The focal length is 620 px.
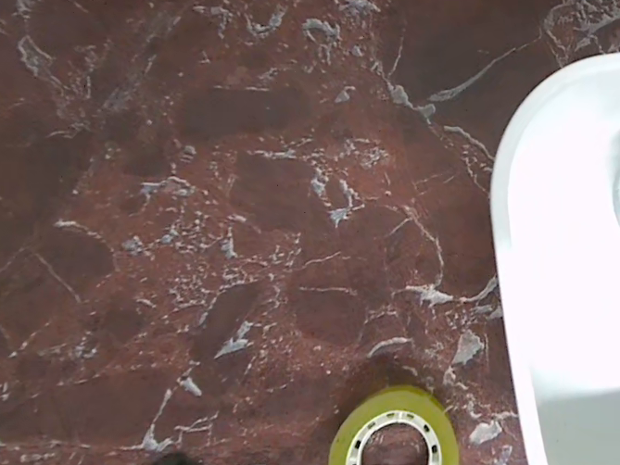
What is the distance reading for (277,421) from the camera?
0.274 m

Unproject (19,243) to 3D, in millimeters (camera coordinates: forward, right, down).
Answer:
(296, -107, 0)

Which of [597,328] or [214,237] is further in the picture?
[214,237]

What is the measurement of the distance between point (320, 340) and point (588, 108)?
5.49 inches

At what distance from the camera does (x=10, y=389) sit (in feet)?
0.955

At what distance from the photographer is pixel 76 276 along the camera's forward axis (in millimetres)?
291

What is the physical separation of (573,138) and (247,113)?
0.142 m

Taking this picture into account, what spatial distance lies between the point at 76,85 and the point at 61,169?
34 mm

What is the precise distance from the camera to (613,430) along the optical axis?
24.6cm

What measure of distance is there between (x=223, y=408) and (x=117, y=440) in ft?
0.127

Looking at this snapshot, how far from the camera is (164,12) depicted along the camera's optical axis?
29.4 cm

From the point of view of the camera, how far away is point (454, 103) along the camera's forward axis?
0.890ft

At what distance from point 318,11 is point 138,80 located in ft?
0.262

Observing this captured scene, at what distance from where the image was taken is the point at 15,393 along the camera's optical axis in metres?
0.291

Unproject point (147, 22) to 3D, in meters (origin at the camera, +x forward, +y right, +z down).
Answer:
(0.295, -0.067, -0.087)

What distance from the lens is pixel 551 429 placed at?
0.813 feet

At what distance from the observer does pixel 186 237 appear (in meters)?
0.285

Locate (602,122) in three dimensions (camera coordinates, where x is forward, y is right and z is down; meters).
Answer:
(0.249, 0.127, -0.043)

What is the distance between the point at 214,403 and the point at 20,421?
2.71 inches
